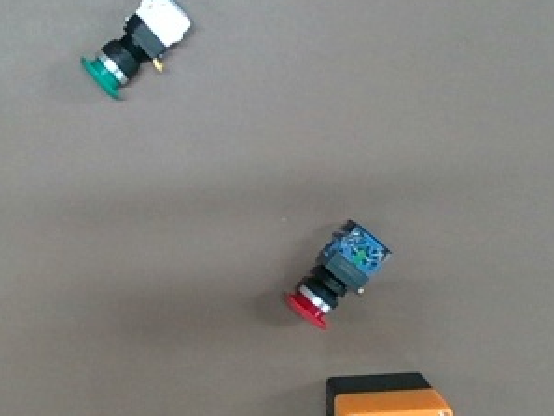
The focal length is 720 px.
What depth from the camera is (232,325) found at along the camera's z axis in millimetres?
561

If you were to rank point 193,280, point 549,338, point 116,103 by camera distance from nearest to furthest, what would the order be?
point 116,103, point 193,280, point 549,338

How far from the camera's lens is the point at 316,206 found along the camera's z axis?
55.2 centimetres

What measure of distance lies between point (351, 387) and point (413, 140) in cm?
19.4

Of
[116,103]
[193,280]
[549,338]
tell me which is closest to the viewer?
[116,103]

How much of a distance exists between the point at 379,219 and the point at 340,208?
0.03 meters

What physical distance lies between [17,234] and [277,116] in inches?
8.39

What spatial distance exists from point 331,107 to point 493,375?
250mm

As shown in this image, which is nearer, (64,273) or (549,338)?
(64,273)

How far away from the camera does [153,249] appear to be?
542 millimetres

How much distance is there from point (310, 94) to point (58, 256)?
0.22 m

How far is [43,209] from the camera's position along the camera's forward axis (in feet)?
1.72

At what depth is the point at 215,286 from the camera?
55.3cm

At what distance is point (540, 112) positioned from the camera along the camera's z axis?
56.1 cm

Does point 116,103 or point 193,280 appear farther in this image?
point 193,280

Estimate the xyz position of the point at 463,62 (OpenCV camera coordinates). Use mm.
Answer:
(134, -107, 545)

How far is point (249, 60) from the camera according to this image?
0.52 meters

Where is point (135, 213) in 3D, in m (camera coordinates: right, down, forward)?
(-0.107, 0.004, 0.534)

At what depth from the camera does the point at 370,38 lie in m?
0.53

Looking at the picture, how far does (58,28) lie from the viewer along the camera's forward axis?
0.50 m

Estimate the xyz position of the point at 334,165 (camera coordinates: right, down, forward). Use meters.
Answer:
(0.041, -0.032, 0.547)

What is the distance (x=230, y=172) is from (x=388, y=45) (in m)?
0.15

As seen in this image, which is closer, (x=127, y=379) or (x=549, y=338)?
(x=127, y=379)
